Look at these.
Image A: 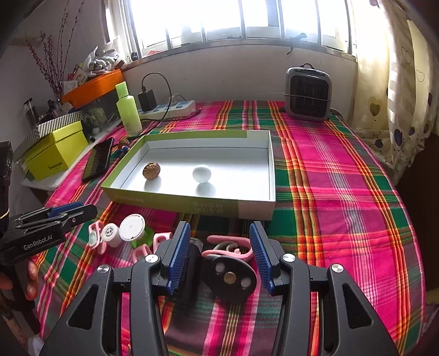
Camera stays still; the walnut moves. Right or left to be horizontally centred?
right
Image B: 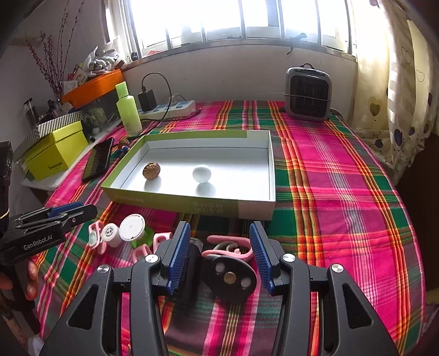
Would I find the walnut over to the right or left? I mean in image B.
left
